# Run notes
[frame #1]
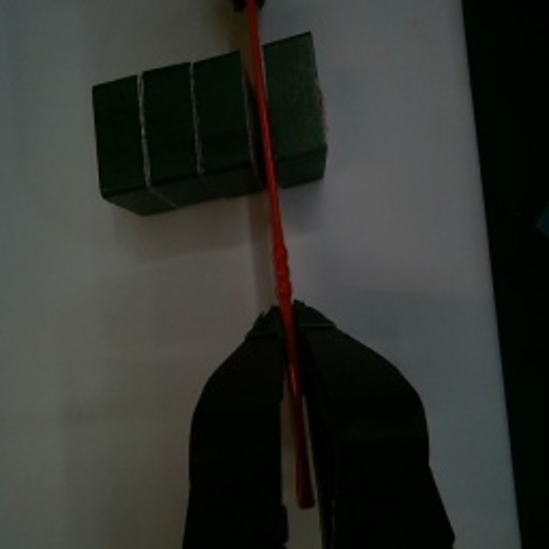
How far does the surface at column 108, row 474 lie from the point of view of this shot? 17.2 cm
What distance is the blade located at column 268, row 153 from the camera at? 13.0 cm
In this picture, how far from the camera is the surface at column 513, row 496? 15.6 cm
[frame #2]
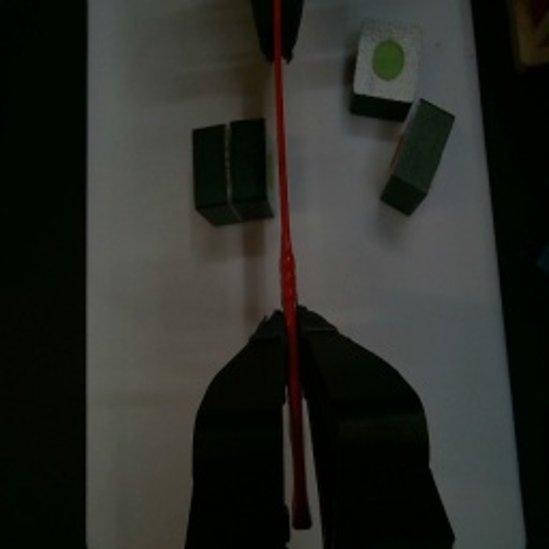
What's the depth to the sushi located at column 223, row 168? 19.2 cm
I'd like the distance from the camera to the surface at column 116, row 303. 23.7 cm
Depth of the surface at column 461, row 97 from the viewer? 22.2 cm
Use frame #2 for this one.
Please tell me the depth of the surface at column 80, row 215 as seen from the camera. 24.6 cm
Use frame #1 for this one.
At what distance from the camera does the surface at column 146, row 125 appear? 13.1 cm
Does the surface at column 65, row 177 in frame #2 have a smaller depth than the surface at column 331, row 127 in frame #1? no
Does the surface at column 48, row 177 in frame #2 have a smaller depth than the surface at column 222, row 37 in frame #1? no
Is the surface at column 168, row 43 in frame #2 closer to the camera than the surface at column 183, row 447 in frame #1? no
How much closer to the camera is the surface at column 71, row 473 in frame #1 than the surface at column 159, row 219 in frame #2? 6.4 cm
